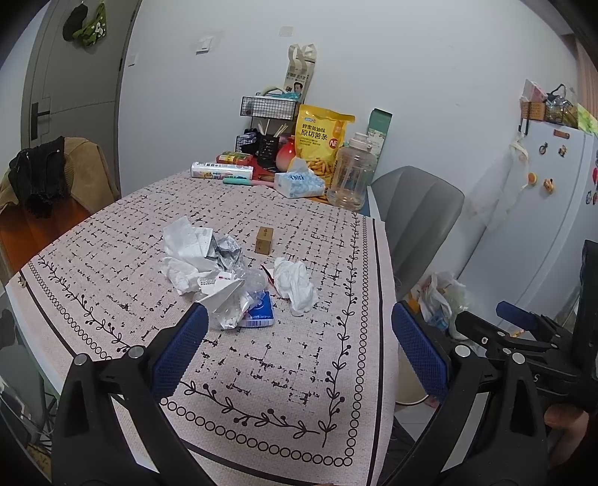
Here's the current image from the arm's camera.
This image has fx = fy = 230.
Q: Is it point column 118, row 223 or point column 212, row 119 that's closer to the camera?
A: Point column 118, row 223
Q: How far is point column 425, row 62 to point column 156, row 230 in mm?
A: 1237 millimetres
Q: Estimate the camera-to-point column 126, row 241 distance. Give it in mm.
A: 345 millimetres
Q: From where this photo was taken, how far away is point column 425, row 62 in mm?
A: 712 millimetres
